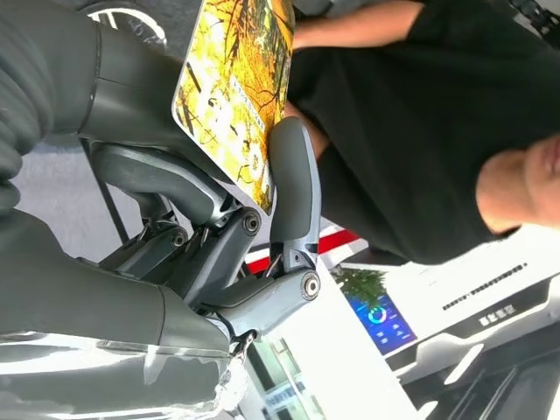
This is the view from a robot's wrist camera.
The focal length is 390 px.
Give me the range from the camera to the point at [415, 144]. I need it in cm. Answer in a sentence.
The depth of the point at [415, 144] is 59 cm.
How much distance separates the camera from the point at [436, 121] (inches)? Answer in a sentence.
Seen from the camera, the point at [436, 121] lies at a depth of 23 in.
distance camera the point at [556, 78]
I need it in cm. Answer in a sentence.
In this image, the depth of the point at [556, 78] is roughly 53 cm.
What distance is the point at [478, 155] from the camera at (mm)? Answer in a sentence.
The distance from the camera to the point at [478, 155] is 546 mm.
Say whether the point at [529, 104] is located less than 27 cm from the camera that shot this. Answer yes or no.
no
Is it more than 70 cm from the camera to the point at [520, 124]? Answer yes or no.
no
